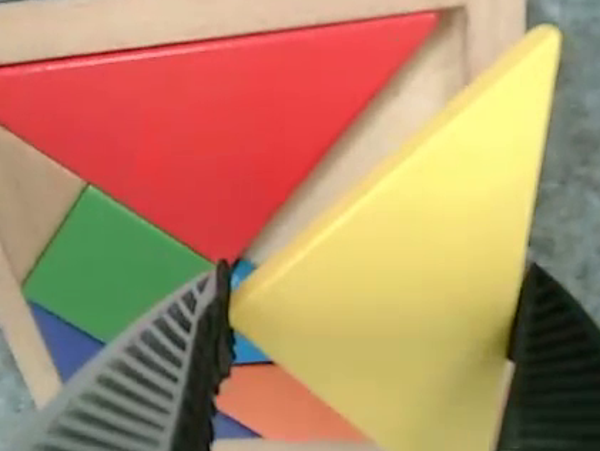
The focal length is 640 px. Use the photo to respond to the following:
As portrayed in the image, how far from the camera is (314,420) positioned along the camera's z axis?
6.35 inches

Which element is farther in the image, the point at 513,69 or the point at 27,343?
the point at 27,343

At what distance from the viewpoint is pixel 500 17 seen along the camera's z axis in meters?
0.11

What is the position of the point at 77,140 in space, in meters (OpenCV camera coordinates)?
(-0.045, -0.017, 0.129)

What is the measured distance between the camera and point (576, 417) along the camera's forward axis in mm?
83

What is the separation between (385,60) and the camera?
0.378ft

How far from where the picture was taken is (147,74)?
12.1 centimetres

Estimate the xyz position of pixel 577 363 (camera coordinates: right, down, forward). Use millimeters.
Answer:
(40, 20, 93)

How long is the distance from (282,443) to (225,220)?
66mm

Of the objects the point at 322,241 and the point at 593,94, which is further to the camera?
the point at 593,94

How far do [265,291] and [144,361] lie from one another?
0.02m

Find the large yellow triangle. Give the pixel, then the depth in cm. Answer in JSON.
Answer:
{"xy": [408, 287], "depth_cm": 10.7}

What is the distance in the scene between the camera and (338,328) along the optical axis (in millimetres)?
111

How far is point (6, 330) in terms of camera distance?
15.8cm

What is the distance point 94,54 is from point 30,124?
0.068ft

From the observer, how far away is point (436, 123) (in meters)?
0.10
